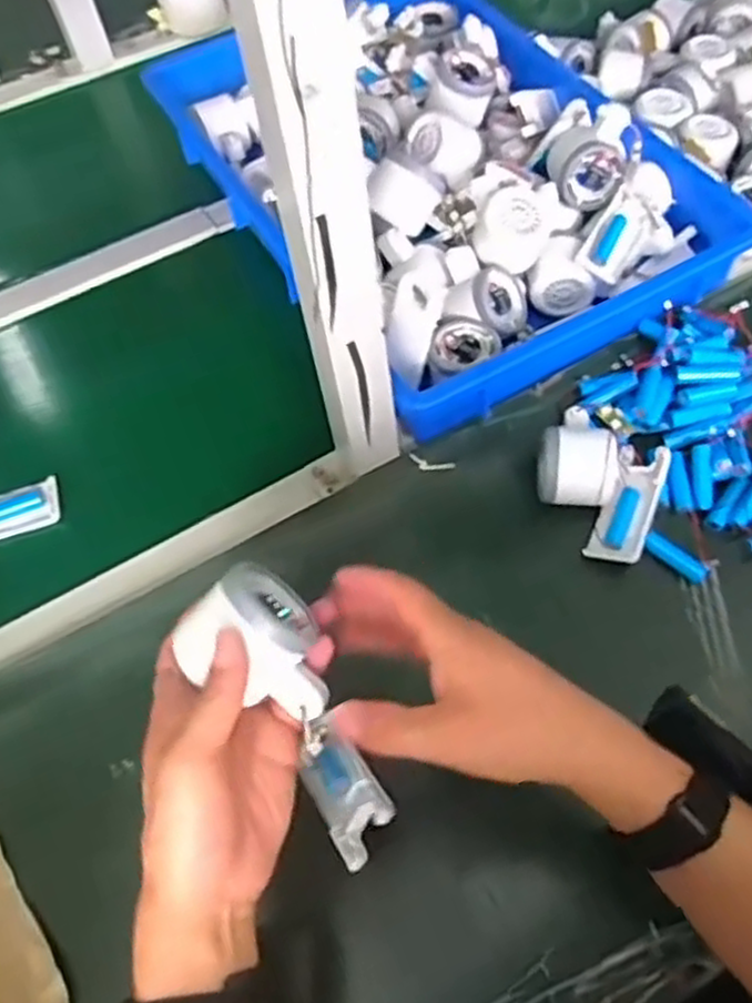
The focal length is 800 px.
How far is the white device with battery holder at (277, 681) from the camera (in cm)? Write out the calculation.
Edge pixels: (205, 592), (393, 817)
Actual size ≈ 15.7 cm
Size in the image = √((393 − 205)² + (817 − 592)²) = 293 px
Depth = focal length × actual size / size in the image = 800 × 15.7 / 293 = 42.9 cm
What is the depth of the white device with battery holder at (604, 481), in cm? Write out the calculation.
Edge pixels: (537, 469), (658, 507)
Actual size ≈ 9.6 cm
Size in the image = √((658 − 537)² + (507 − 469)²) = 127 px
Depth = focal length × actual size / size in the image = 800 × 9.6 / 127 = 60.5 cm
